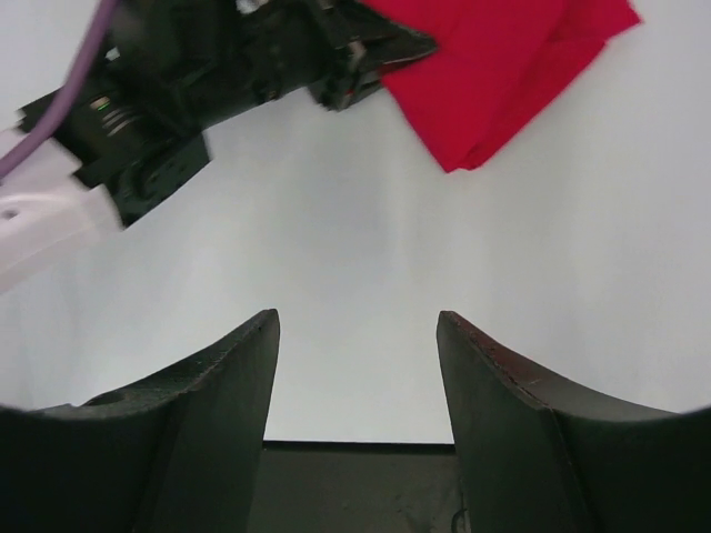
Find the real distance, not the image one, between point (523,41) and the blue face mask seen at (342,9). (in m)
Not in the image.
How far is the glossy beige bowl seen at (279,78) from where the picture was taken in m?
Not in this picture.
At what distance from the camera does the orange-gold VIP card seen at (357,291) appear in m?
Can't see any orange-gold VIP card.
At which pixel can you see the counter, and how far away, in m?
(333,244), 0.429 metres
Now find how far point (43,470) is from point (533,204). (in m)
0.401 metres.
